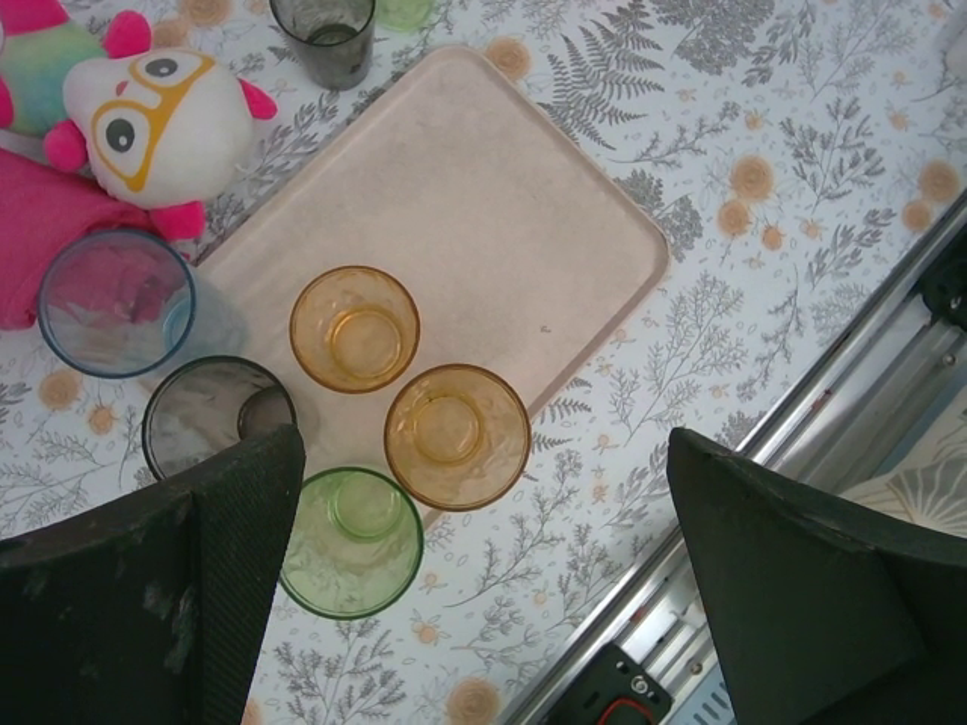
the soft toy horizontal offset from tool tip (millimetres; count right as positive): -216
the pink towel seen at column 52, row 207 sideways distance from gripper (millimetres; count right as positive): -293
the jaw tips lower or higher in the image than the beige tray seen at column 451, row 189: lower
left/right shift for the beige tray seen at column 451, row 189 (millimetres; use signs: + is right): -28
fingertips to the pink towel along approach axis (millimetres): 251
